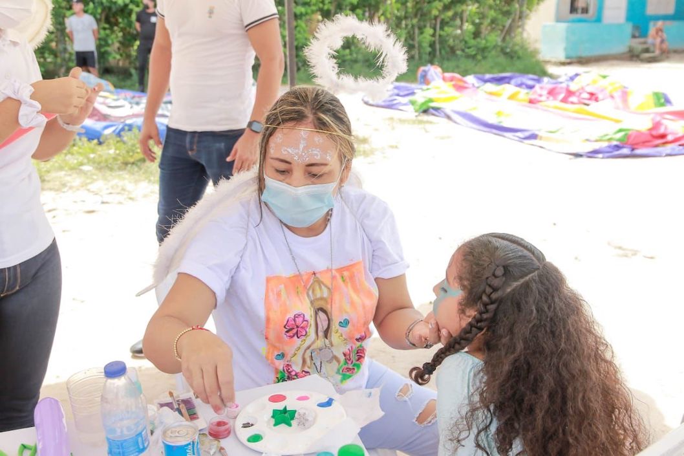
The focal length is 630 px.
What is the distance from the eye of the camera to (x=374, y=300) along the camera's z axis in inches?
72.6

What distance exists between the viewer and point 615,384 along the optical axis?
1434 mm

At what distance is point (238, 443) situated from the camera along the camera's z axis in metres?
1.27

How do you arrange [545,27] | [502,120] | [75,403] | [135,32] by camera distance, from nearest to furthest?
[75,403] < [502,120] < [135,32] < [545,27]

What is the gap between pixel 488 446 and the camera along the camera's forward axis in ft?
4.45

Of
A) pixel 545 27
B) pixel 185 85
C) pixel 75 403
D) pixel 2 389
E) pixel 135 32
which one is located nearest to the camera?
pixel 75 403

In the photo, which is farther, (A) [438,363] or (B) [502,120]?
(B) [502,120]

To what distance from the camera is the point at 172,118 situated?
302cm

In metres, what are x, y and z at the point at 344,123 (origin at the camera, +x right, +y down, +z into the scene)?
(0.01, -0.30, 1.81)

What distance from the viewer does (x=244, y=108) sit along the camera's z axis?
303 cm

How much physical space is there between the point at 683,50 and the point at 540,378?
68.4 feet

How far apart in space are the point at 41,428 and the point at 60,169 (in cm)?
578

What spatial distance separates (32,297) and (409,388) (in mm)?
1100

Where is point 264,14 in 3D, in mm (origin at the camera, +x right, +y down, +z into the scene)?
(-340, -931, 2762)

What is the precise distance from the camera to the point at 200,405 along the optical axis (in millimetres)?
1410

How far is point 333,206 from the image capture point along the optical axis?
6.06ft

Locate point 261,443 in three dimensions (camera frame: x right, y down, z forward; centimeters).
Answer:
(-16, 43, 125)

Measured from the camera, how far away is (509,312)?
4.46ft

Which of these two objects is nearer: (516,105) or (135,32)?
(516,105)

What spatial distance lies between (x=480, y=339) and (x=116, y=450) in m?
0.79

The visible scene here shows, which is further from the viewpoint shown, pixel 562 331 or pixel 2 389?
pixel 2 389

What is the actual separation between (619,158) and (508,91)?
9.34 ft

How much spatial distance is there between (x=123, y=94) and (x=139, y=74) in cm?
206
